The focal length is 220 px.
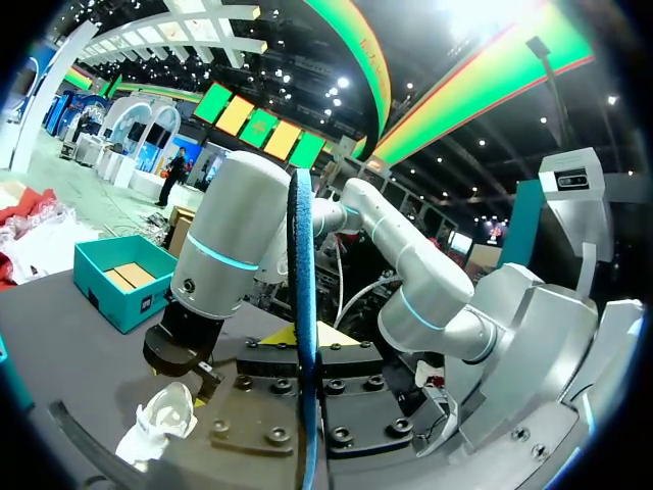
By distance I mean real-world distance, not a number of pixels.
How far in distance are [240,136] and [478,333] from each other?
7.158 metres

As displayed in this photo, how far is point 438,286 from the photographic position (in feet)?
1.016

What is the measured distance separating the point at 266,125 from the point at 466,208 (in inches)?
297.26

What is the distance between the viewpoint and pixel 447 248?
2.611 metres

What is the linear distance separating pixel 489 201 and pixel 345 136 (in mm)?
5590

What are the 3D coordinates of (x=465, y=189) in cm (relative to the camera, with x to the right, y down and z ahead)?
(522.5, -195.7, 623.8)

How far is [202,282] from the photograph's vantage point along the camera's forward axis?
201 millimetres

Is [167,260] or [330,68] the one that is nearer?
[167,260]

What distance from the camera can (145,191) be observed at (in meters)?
4.028

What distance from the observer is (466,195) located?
6.431 meters

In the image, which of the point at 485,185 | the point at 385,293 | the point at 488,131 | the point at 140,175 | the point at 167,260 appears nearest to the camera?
the point at 167,260

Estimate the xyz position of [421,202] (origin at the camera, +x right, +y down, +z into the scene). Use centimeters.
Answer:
(131.3, -53.2, 251.0)

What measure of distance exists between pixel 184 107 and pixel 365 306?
809.4 centimetres

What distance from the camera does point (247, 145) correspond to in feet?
19.996

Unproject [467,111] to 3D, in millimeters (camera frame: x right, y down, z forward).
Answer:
(2963, -2641, 2924)

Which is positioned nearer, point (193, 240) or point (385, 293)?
point (193, 240)

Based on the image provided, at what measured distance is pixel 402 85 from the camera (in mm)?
3819

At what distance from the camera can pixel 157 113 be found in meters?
3.714

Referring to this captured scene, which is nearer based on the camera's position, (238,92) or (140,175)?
(140,175)

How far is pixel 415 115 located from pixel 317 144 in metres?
3.243

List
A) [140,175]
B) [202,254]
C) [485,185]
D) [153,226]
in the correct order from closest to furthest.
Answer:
[202,254]
[153,226]
[140,175]
[485,185]

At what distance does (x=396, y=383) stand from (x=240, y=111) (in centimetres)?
760.7

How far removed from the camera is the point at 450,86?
2.657 meters
